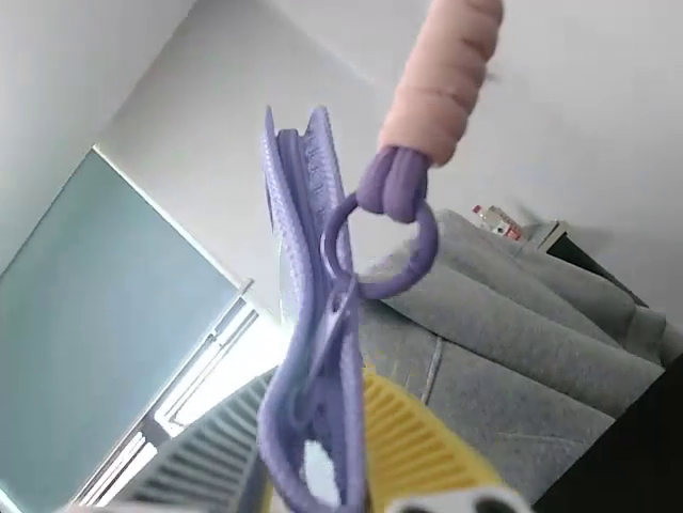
Out of the spot at (234, 188) and the spot at (204, 437), the one further from the camera is the spot at (234, 188).
distance from the spot at (234, 188) to the spot at (364, 432) is roughly 61.0in
The distance between the camera and the spot at (189, 449) comes out to 3.2in.
